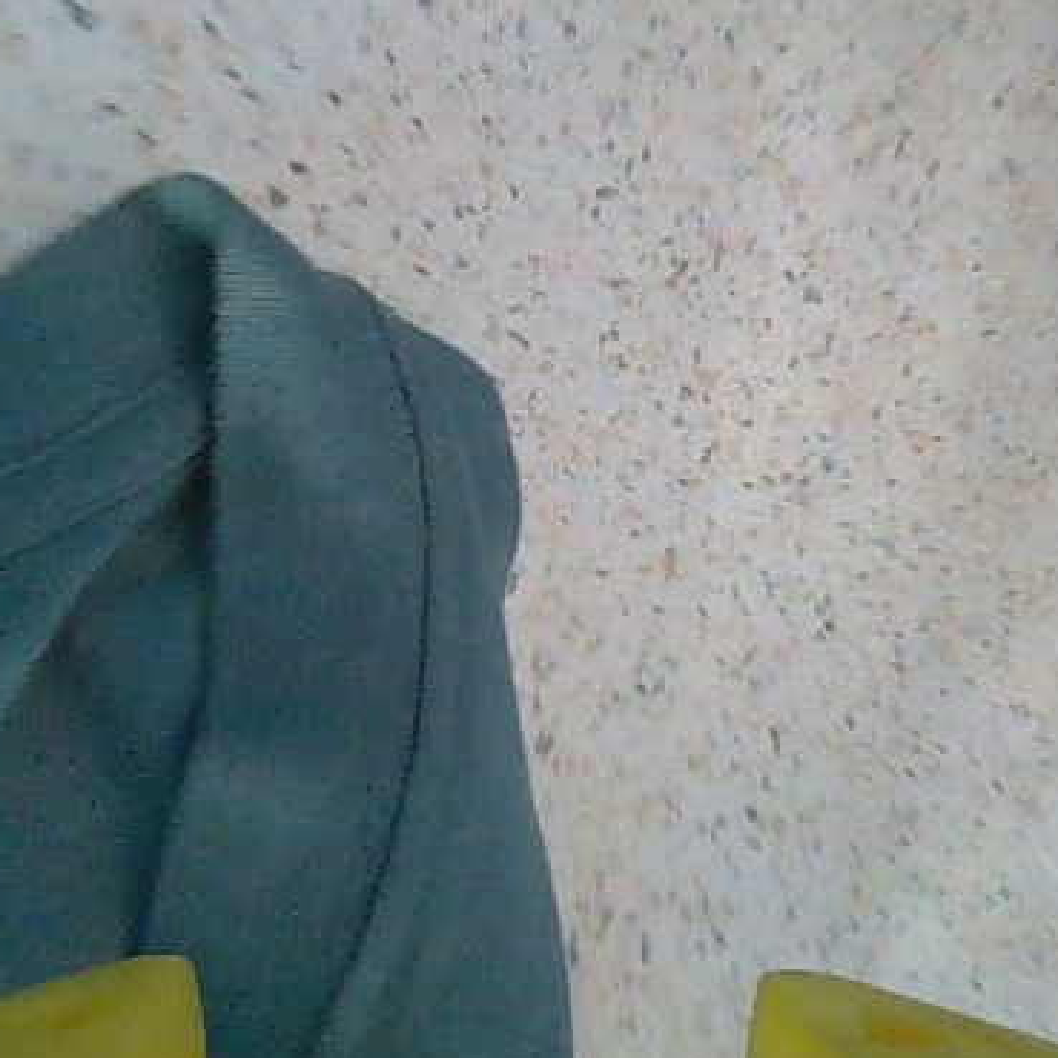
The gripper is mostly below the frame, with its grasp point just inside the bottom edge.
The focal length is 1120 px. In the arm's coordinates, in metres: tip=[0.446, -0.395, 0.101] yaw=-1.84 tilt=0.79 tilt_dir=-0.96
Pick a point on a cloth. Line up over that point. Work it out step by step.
Cloth: pixel (53, 629)
Spot straight below the gripper: (213, 917)
Offset right in the image: about -0.022 m
Offset up in the image: about 0.038 m
Image right, in the arm's axes = (cos(yaw), sin(yaw)) = (cos(-1.84), sin(-1.84)) = (-0.266, -0.964)
Image up, in the arm's axes = (-sin(yaw), cos(yaw)) = (0.964, -0.266)
Move = offset right * image right + offset up * image up = -0.022 * (-0.266, -0.964) + 0.038 * (0.964, -0.266) = (0.042, 0.011) m
Goal = tip + move = (0.446, -0.395) + (0.042, 0.011) = (0.488, -0.384) m
Distance to move = sqrt(0.042^2 + 0.011^2) = 0.043 m
Lined up before moving (within 0.02 m)? 0.043 >= 0.02, so no
